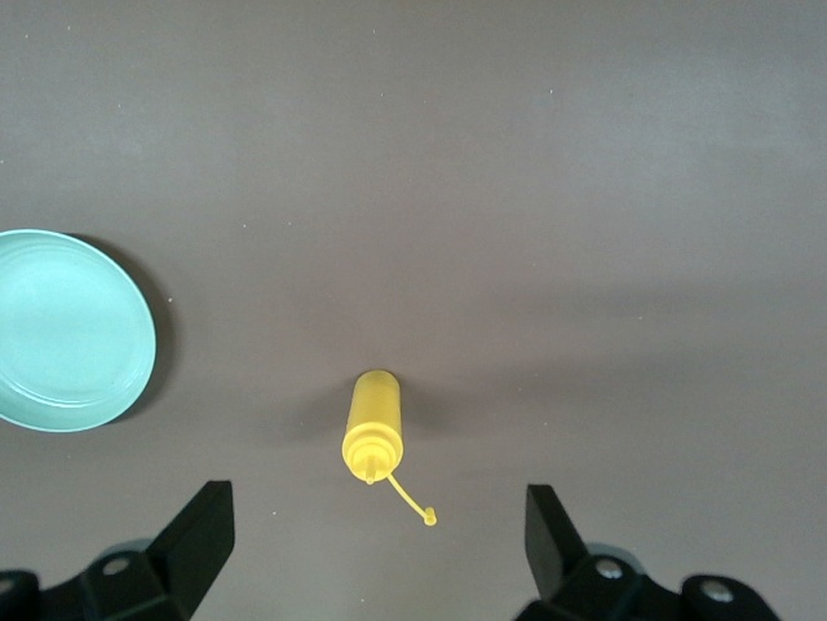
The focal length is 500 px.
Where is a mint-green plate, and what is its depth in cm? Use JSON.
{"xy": [75, 320], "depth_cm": 48.7}
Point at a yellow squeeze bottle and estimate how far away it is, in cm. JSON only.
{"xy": [371, 446], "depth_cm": 37.7}
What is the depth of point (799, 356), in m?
0.539
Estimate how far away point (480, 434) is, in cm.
54.0
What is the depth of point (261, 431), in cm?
52.9
